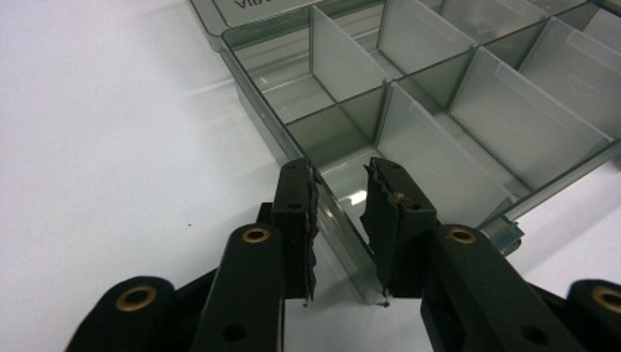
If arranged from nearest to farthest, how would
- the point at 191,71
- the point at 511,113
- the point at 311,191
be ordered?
1. the point at 311,191
2. the point at 511,113
3. the point at 191,71

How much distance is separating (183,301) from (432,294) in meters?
0.05

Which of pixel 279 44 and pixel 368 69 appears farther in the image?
pixel 279 44

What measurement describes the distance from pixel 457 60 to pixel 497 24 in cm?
6.2

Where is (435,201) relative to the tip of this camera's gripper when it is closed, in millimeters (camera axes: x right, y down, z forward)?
(43, 3, 21)

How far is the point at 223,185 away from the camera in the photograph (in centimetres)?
15.1

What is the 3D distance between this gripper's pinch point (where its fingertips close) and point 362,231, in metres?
0.03

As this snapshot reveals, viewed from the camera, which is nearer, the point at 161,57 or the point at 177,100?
the point at 177,100

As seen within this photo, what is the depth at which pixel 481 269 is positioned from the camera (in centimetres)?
5.8

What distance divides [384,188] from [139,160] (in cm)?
13.0

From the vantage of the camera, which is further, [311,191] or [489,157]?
[489,157]

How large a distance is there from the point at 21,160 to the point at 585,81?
0.28 metres

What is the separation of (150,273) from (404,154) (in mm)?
118

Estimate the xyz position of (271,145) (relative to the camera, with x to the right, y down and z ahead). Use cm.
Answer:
(-1.9, -1.5, 15.4)

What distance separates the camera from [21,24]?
0.23m

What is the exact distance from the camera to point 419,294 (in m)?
0.08

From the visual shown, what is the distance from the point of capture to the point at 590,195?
147 mm

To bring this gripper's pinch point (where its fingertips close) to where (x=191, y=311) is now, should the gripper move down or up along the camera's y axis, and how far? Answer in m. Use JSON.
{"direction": "down", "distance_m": 0.020}

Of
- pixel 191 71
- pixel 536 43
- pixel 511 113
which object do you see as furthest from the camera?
pixel 191 71

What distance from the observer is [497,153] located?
0.511 feet

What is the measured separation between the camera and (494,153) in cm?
15.7

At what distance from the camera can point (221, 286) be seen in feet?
0.18

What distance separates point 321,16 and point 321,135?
6.4 cm

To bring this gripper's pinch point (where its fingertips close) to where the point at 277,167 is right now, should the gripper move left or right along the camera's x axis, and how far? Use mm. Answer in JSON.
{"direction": "left", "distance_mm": 26}

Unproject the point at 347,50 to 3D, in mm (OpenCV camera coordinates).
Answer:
(17, -59, 148)

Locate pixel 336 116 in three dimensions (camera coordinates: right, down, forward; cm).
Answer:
(1.0, -2.4, 12.9)

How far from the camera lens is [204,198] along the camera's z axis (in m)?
0.15
